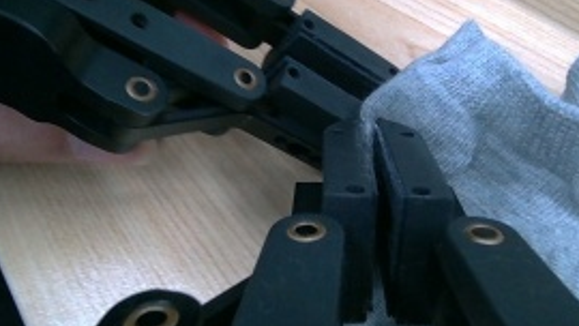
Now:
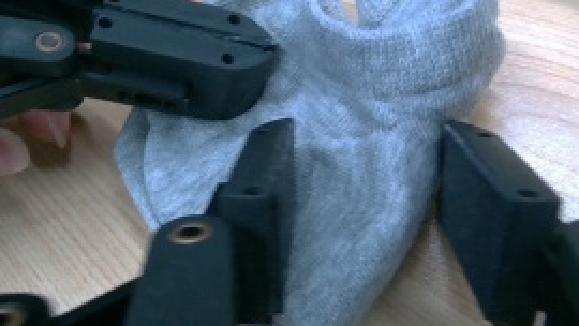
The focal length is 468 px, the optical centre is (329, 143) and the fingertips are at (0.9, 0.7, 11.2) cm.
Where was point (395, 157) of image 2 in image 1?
out of view
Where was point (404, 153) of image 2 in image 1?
out of view
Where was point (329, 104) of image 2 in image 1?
[525, 192]
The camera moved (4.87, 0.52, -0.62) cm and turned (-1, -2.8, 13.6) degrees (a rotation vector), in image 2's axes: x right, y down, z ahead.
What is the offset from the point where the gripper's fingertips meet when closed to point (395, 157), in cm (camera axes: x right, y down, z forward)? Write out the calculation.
Match in image 1: out of view, so can't triangulate
Depth by eye ≈ 8.9 cm
Right of the camera = (x − centre x) × depth / focal length = (395 − 329) × 8.9 / 468 = 1.3 cm
Down from the camera = (y − centre y) × depth / focal length = (157 − 143) × 8.9 / 468 = 0.3 cm
Offset = (right, down, depth) − fingertips = (1.3, 0.3, 8.9) − (0.9, 0.7, 11.2) = (0.4, -0.4, -2.3) cm
Between the fingers? maybe
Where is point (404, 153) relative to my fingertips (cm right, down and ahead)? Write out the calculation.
Match in image 1: out of view, so can't triangulate
Depth by eye ≈ 8.9 cm
Right of the camera = (x − centre x) × depth / focal length = (404 − 329) × 8.9 / 468 = 1.4 cm
Down from the camera = (y − centre y) × depth / focal length = (153 − 143) × 8.9 / 468 = 0.2 cm
Offset = (right, down, depth) − fingertips = (1.4, 0.2, 8.9) − (0.9, 0.7, 11.2) = (0.5, -0.5, -2.3) cm
Between the fingers? maybe
